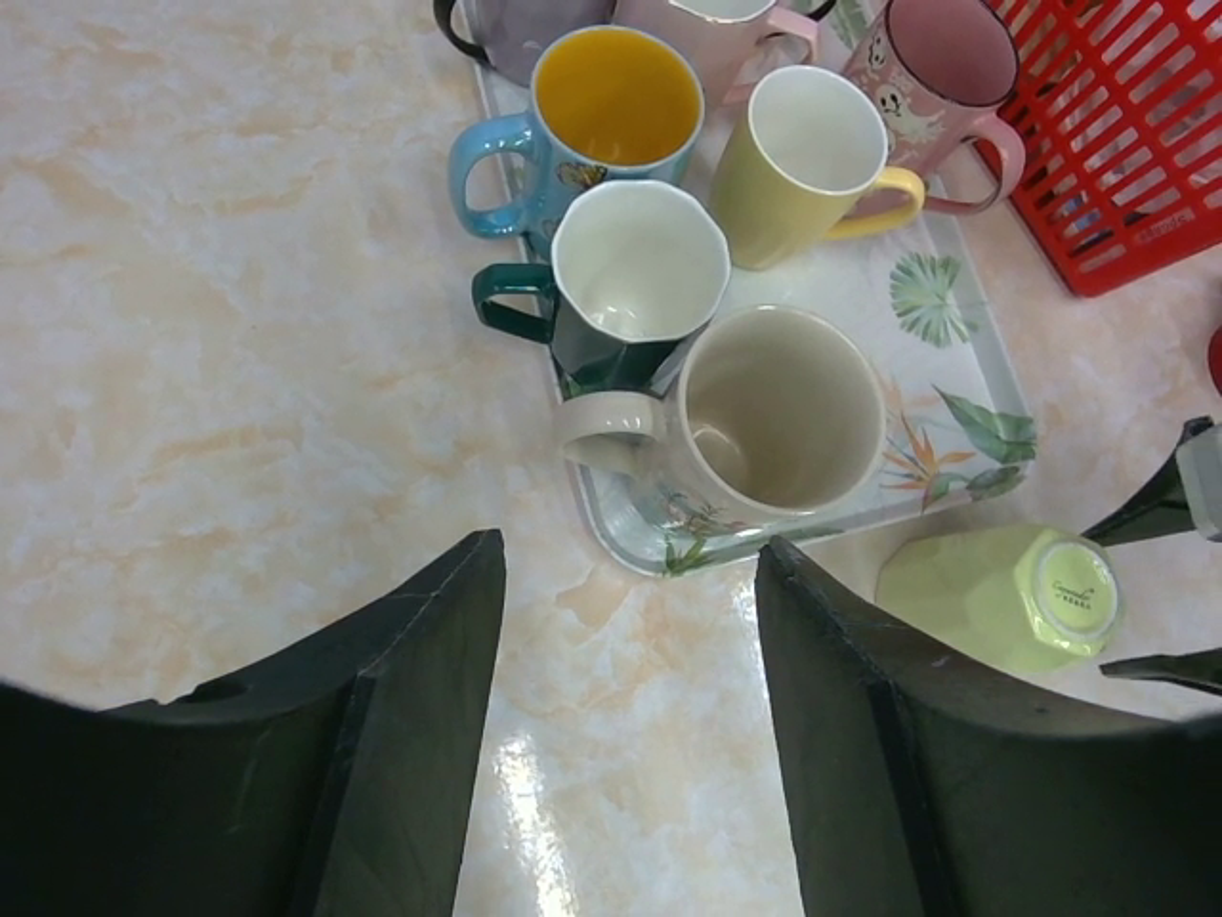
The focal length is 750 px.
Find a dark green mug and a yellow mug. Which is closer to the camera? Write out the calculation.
Dark green mug: pixel (634, 281), depth ≈ 37.1 cm
Yellow mug: pixel (804, 157), depth ≈ 43.0 cm
Depths: 37.1 < 43.0
Answer: dark green mug
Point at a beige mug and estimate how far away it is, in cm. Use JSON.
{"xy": [766, 430], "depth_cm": 40.1}
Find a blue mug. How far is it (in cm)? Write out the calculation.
Location: (617, 100)
Edge pixels: (454, 208), (690, 67)
Apparent span = √((690 − 454)² + (208 − 67)²) = 275 px
True span ≈ 14.0 cm
Depth = focal length × true span ÷ apparent span = 750 × 14.0 ÷ 275 = 38.2 cm
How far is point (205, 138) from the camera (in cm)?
43.7
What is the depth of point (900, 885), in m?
0.072
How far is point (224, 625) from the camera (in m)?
0.371
